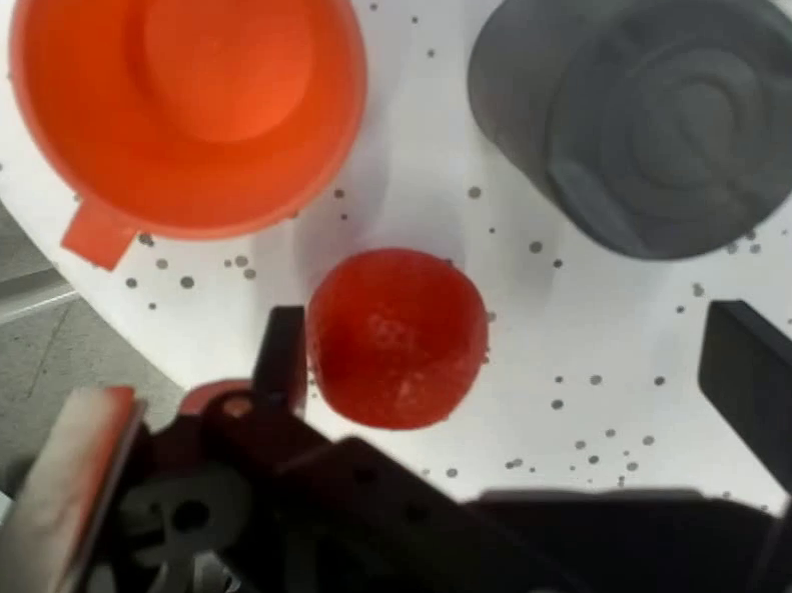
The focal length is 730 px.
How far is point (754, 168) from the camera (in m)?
0.113
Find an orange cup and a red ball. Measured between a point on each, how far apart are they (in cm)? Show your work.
Orange cup: at (190, 57), depth ≈ 15.6 cm
Red ball: at (396, 307), depth ≈ 15.1 cm
Offset across the image ≈ 6.9 cm
Depth offset = 15.6 - 15.1 = 0.5 cm
Distance = sqrt(offset across the image^2 + depth offset^2) = sqrt(6.9^2 + 0.5^2) = 6.9 cm
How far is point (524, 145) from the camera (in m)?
0.128
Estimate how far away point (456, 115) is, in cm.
17.2
